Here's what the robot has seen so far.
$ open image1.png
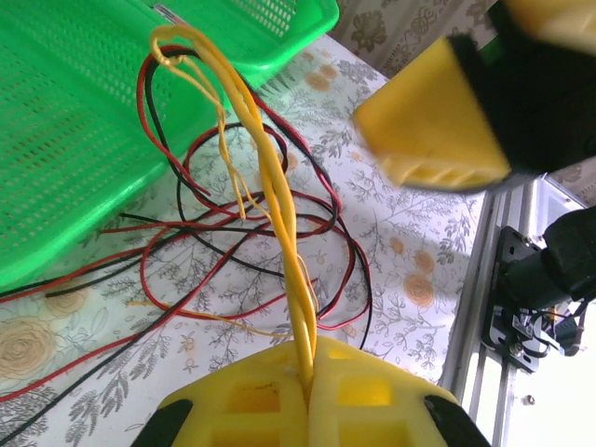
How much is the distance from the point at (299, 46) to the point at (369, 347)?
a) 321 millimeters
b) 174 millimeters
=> a
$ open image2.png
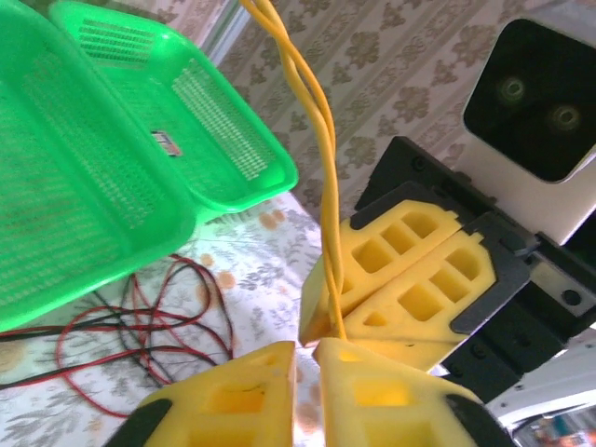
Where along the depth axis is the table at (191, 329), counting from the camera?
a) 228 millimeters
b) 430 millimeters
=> b
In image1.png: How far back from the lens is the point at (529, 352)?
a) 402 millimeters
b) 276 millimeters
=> a
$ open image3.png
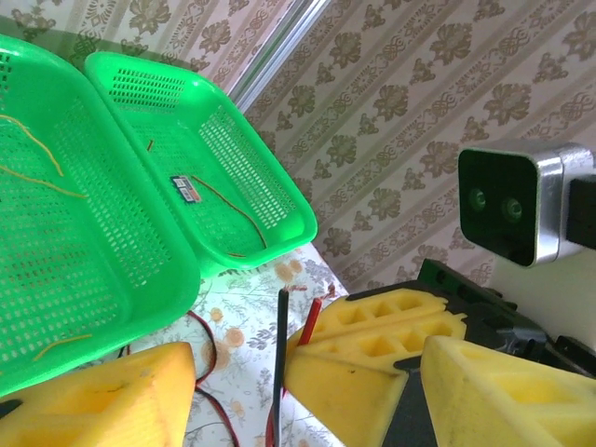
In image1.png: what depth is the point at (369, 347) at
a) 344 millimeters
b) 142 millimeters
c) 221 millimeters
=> a
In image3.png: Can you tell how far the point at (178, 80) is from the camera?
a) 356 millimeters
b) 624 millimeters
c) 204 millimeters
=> b
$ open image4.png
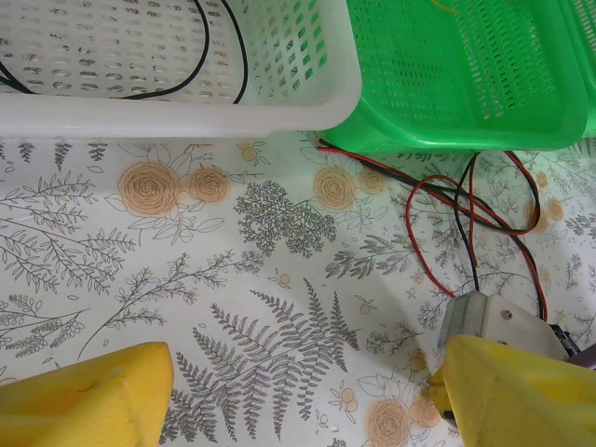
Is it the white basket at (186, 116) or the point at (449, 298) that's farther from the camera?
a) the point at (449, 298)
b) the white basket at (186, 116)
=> a
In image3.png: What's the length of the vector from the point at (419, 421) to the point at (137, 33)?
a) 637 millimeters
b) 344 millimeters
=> a
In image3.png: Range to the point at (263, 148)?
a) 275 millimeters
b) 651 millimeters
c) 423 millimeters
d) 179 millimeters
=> b
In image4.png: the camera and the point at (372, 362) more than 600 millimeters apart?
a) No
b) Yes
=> a
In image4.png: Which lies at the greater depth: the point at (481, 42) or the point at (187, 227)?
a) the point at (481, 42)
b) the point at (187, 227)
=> a
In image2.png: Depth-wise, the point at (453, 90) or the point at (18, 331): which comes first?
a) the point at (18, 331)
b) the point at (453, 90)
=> a
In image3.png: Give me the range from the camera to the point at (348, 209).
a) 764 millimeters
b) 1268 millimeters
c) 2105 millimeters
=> a
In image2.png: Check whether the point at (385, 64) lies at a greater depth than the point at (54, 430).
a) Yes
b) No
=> a
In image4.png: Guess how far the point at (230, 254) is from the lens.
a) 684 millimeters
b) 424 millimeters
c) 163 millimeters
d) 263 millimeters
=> d
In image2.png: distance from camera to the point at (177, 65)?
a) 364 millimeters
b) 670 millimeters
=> b
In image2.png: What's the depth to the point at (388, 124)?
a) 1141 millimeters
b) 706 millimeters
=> b
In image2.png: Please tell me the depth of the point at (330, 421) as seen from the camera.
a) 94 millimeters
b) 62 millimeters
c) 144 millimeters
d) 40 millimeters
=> b
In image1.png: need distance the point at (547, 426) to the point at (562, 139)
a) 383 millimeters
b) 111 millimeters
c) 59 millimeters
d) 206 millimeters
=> a
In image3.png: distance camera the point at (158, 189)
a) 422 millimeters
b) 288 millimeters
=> a
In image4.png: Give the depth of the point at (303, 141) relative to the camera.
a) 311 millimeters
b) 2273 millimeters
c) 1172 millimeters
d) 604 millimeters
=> a
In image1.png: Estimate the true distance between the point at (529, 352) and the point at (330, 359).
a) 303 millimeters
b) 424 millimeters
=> b
